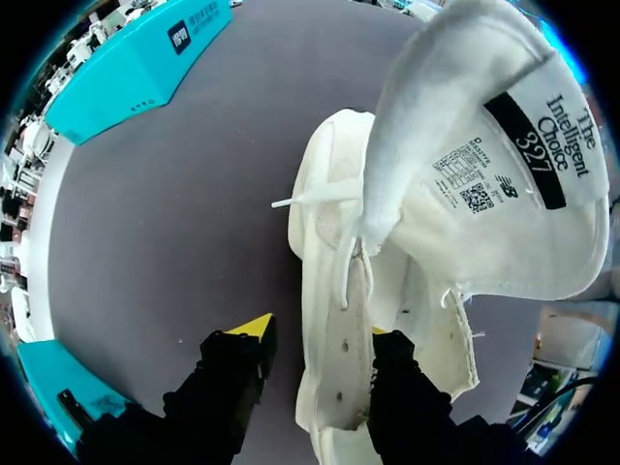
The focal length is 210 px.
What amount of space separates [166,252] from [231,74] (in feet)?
0.817

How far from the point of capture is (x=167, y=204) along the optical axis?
0.168m

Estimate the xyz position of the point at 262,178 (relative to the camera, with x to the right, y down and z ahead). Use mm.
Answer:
(-42, -53, 177)

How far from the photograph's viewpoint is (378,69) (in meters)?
0.219

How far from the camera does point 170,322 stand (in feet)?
0.489

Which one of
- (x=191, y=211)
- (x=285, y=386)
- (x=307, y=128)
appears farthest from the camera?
(x=307, y=128)

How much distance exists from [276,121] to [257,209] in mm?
100

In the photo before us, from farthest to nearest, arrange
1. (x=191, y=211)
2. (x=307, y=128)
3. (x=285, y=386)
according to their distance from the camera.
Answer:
(x=307, y=128) → (x=191, y=211) → (x=285, y=386)

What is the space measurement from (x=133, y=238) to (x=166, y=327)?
0.328ft

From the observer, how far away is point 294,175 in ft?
0.587

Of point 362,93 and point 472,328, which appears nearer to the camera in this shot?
point 472,328

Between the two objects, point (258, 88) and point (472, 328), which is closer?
point (472, 328)

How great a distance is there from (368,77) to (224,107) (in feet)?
0.649

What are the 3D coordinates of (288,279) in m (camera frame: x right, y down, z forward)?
(-0.016, 0.034, 0.163)

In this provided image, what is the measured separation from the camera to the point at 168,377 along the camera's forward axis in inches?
5.38

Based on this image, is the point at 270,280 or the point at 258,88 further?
the point at 258,88

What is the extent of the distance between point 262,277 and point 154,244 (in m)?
0.117

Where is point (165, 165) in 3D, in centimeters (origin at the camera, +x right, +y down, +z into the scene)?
(-15.8, -8.0, 17.6)

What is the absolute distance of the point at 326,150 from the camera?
0.120 metres

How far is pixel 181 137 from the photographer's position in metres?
0.183

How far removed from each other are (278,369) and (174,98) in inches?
14.00

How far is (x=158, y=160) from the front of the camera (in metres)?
0.177

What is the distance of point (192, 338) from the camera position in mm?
148
